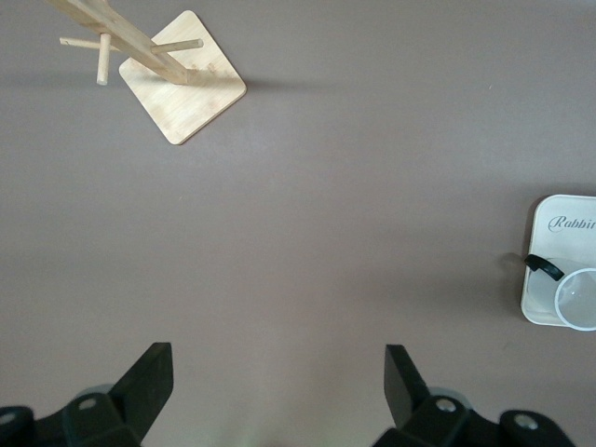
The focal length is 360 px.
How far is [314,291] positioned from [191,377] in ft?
0.94

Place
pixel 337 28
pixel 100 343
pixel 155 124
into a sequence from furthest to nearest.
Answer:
pixel 100 343 > pixel 155 124 > pixel 337 28

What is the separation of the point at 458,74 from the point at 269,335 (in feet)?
1.78

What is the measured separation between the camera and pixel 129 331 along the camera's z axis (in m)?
0.67

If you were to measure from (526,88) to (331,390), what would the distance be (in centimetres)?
61.0

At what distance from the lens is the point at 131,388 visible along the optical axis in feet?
0.38

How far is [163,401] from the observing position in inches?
5.53

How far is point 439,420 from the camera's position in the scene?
99 mm

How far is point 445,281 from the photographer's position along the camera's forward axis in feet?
2.03

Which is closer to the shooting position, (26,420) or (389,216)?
(26,420)

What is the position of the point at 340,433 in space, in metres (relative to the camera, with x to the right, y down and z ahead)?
(0.073, 0.383, 0.666)

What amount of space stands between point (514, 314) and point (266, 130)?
1.733 ft

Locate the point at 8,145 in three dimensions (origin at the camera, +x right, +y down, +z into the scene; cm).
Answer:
(-52.1, -14.6, 63.8)

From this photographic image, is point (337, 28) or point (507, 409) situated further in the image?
point (507, 409)

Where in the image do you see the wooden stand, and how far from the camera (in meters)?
(182, 78), 0.574 meters

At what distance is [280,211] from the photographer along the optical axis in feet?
2.04

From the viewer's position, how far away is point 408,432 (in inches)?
3.60

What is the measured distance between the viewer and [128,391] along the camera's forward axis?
0.378 ft
